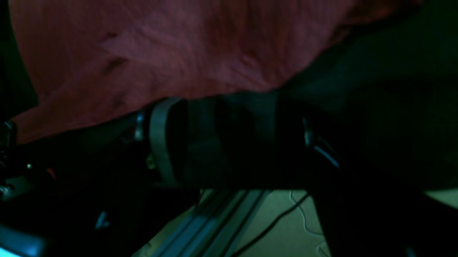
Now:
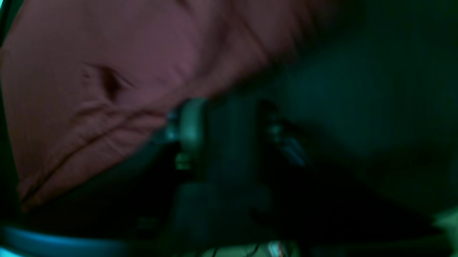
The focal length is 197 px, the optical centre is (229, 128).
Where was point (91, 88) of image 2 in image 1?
out of view
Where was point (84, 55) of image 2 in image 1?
out of view
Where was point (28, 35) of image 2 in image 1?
out of view
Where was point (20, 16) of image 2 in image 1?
out of view
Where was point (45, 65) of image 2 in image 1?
out of view
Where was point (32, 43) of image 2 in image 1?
out of view
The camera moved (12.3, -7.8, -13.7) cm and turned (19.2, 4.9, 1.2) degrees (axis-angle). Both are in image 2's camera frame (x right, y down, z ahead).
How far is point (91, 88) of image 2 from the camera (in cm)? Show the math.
In image 1: out of view, so can't triangulate
Depth ≈ 27.4 cm
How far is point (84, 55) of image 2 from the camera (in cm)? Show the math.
In image 1: out of view, so can't triangulate
Depth ≈ 27.2 cm
